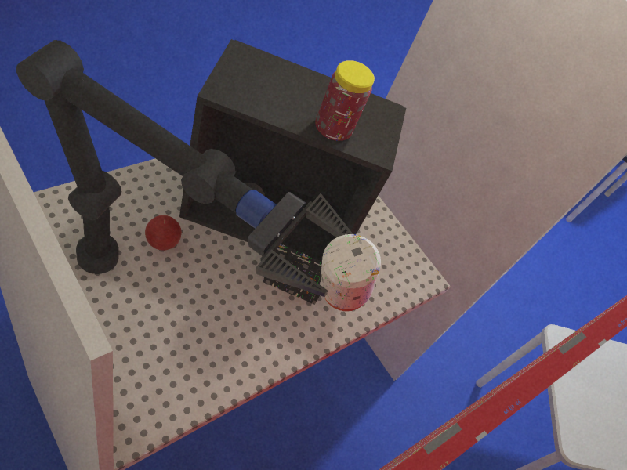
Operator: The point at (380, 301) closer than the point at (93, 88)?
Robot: No
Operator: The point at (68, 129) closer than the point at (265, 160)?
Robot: Yes
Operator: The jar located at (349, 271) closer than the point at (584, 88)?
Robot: Yes
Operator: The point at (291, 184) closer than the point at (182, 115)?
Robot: Yes
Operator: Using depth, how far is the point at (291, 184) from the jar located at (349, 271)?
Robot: ~22.8 inches
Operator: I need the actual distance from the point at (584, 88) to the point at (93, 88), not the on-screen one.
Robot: ~36.8 inches
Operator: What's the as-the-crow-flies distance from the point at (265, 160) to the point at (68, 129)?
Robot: ~19.5 inches
